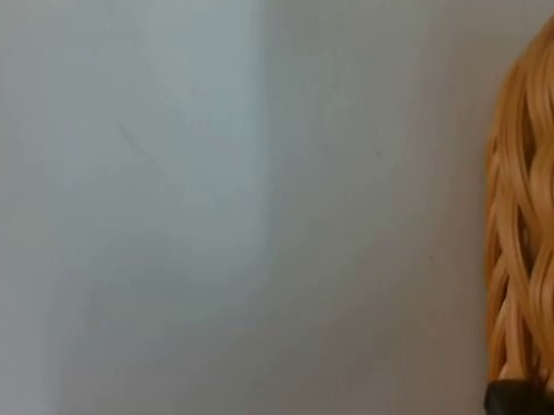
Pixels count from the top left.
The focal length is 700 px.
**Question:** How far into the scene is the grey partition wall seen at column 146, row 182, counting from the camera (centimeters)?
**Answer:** about 11.8 centimeters

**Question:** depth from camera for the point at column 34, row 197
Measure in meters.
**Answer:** about 0.112 meters

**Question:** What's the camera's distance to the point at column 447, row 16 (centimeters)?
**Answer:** about 13.2 centimeters

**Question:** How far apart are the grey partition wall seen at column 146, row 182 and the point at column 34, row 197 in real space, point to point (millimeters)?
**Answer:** about 18 millimeters

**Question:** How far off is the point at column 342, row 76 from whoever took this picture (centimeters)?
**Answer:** about 12.8 centimeters

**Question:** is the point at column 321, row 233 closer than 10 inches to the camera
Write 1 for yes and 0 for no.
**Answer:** 1

